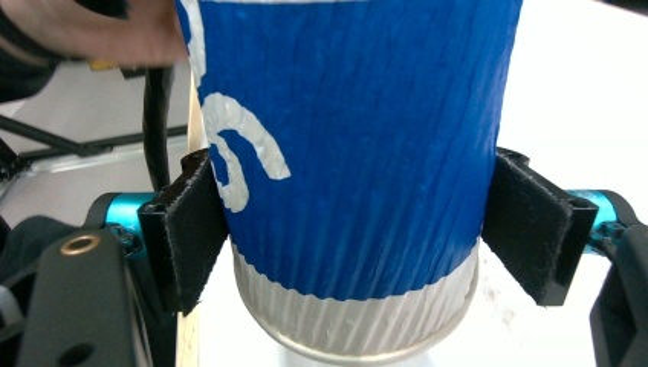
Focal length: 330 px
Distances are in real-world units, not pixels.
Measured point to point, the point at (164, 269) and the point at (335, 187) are 4.3 cm apart.
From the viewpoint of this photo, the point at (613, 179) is 21.3 cm away.
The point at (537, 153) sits 23.7 cm from the camera.
